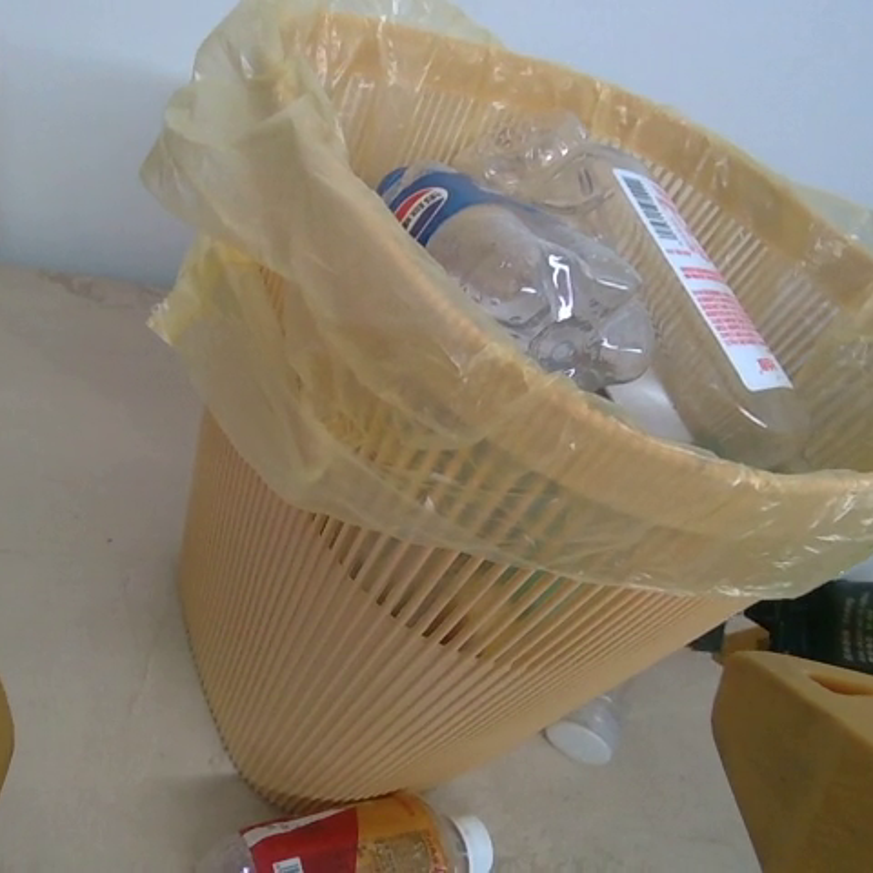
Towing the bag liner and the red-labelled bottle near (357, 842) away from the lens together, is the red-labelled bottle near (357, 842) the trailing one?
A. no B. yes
A
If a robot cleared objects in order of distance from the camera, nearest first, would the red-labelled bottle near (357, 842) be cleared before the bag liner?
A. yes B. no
B
